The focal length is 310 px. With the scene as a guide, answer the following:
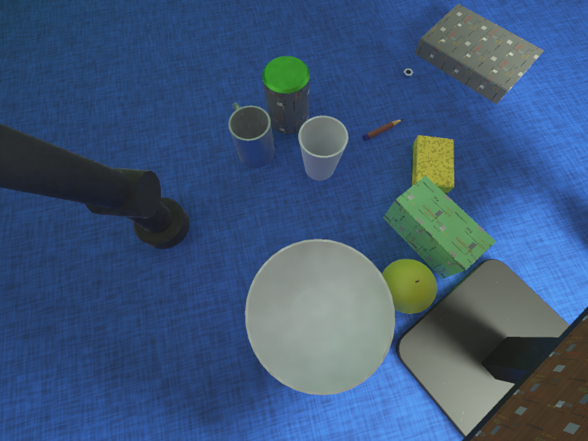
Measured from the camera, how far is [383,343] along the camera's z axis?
38.9 centimetres

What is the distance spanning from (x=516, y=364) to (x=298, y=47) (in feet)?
2.119

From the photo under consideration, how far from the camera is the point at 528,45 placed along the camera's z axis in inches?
23.11

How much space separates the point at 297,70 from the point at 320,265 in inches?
11.87

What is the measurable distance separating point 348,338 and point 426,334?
0.111 meters

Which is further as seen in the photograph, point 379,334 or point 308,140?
point 308,140

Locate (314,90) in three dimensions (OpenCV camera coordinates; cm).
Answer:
(3.9, -25.2, 60.3)

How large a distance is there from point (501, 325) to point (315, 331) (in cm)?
26.3

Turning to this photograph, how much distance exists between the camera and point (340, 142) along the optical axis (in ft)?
1.598

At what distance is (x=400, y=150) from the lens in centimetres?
55.4

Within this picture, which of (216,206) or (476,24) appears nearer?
(216,206)

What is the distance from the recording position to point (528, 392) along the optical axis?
29.0 cm

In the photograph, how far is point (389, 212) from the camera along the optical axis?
48.1 cm

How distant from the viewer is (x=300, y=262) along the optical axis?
0.456 m

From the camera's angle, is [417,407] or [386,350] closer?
[386,350]

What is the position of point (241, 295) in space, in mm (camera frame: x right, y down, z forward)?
(-80, 114, 472)

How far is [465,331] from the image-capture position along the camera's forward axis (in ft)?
1.440
